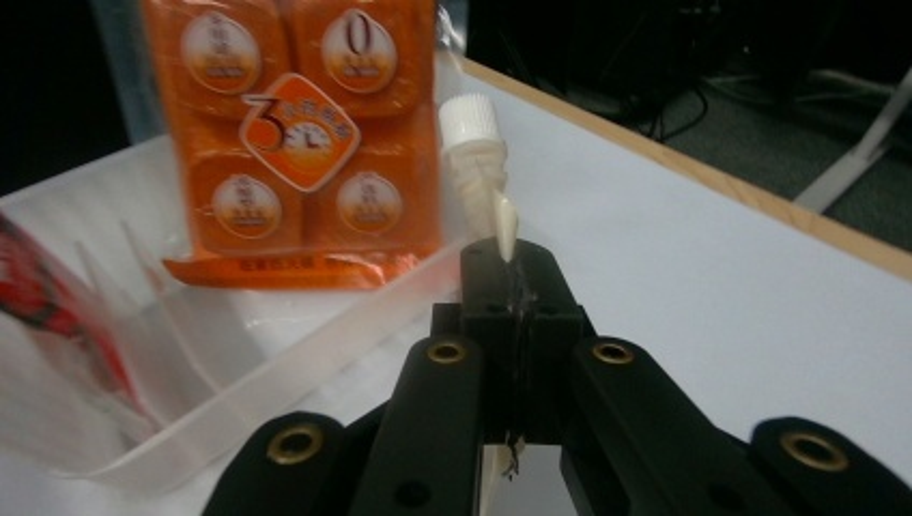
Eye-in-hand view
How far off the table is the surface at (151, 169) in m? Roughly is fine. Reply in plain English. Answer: Its height is 0.08 m.
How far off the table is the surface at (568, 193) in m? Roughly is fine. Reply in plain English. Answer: It's 0.00 m up.
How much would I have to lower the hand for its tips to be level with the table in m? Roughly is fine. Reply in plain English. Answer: I'd estimate 0.14 m.
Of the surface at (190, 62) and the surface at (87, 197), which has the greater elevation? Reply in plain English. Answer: It's the surface at (190, 62).
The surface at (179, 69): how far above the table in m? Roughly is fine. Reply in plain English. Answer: It's 0.13 m up.
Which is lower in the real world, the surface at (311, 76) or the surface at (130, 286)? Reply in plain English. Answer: It's the surface at (130, 286).
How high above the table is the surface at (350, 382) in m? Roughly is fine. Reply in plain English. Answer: It's 0.00 m up.
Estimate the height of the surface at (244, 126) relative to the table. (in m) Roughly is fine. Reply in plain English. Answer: It's 0.10 m up.
